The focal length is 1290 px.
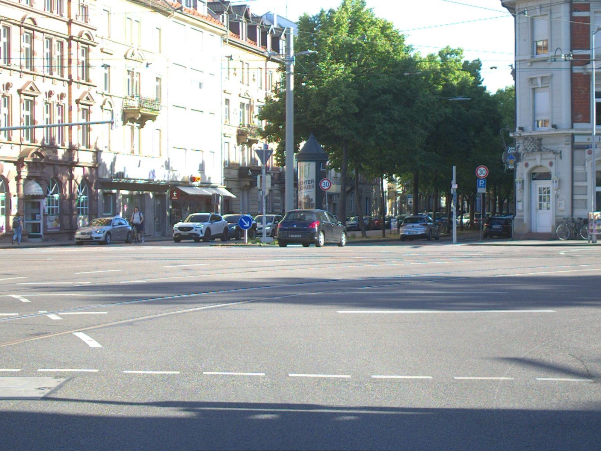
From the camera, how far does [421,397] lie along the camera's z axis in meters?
9.90

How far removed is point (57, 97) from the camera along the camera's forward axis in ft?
232

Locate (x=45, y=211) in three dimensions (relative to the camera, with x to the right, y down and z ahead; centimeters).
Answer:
(-1381, -76, 6965)

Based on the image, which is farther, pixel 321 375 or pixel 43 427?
pixel 321 375

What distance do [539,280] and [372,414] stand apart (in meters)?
14.8

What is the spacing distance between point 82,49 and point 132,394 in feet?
215

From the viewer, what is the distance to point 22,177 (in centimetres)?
6673

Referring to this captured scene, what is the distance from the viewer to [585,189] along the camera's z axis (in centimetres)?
5759

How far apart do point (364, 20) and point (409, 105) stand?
573 centimetres

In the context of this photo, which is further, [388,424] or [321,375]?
[321,375]

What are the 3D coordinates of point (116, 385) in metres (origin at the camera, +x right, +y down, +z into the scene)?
(-1.44, 1.24, 10.02)

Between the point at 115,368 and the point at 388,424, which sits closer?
the point at 388,424

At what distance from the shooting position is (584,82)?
57.6 m

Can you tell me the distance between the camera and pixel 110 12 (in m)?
76.7

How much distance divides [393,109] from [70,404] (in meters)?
60.8

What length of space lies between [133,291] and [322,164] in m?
45.1

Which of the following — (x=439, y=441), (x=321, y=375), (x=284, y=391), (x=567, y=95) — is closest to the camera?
(x=439, y=441)

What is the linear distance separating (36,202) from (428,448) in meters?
63.4

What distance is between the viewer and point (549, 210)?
59.3 m

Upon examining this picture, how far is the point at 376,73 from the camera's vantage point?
228ft

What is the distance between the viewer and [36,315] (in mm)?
16276

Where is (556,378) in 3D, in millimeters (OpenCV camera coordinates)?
(2213, 1314, 11159)

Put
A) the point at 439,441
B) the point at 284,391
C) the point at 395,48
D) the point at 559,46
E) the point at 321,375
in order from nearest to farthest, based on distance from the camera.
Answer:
the point at 439,441 < the point at 284,391 < the point at 321,375 < the point at 559,46 < the point at 395,48
